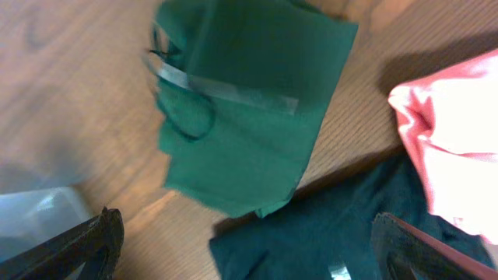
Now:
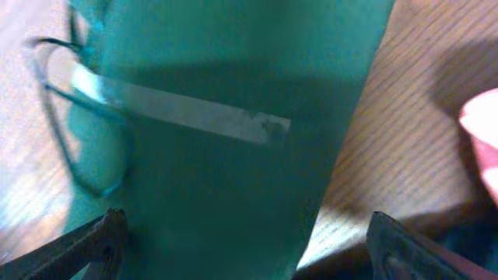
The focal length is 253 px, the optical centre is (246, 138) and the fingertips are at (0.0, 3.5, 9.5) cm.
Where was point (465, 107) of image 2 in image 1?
[391, 92]
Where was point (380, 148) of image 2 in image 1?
[348, 116]
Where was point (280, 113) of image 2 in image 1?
[292, 95]
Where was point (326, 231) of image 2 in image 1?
[316, 165]
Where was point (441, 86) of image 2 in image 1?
[383, 79]
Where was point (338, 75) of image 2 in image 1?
[325, 72]
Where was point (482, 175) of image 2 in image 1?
[398, 129]
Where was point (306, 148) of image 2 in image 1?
[305, 117]
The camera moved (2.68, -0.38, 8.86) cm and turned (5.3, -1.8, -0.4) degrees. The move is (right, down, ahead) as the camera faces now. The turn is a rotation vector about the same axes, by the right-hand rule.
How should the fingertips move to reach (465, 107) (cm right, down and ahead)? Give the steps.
Match in image 1: (391, 92)
Lens distortion: small
Corrected for the turn = (391, 92) rotated by (-5.3, 1.8, 0.4) degrees = (400, 116)
Parallax in x = 400 − 465 = -65 px
Pixels from centre = 400 − 246 = 154 px
Depth = (focal length × move right − pixels from centre × move ahead) / parallax = (253 × 2.68 − 154 × 8.86) / (-65) = (678.04 − 1364.44) / (-65) = -686.4 / (-65) = 10.6 cm
Right of the camera = (x − centre x) × depth / focal length = (465 − 246) × 10.6 / 253 = 9.2 cm
Down from the camera = (y − centre y) × depth / focal length = (107 − 138) × 10.6 / 253 = -1.3 cm
Offset = (right, down, depth) − fingertips = (9.2, -1.3, 10.6) − (0.0, 3.5, 9.5) = (9.2, -4.8, 1.1) cm
Between the fingers? no
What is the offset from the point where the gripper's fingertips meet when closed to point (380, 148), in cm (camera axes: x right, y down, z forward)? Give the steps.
Match in image 1: (348, 116)
Lens distortion: small
Corrected for the turn = (348, 116) rotated by (-5.3, 1.8, 0.4) degrees = (357, 140)
Parallax in x = 357 − 380 = -23 px
Pixels from centre = 357 − 246 = 111 px
Depth = (focal length × move right − pixels from centre × move ahead) / parallax = (253 × 2.68 − 111 × 8.86) / (-23) = (678.04 − 983.46) / (-23) = -305.42 / (-23) = 13.3 cm
Right of the camera = (x − centre x) × depth / focal length = (380 − 246) × 13.3 / 253 = 7.0 cm
Down from the camera = (y − centre y) × depth / focal length = (148 − 138) × 13.3 / 253 = 0.5 cm
Offset = (right, down, depth) − fingertips = (7.0, 0.5, 13.3) − (0.0, 3.5, 9.5) = (7.0, -3.0, 3.8) cm
Between the fingers? no
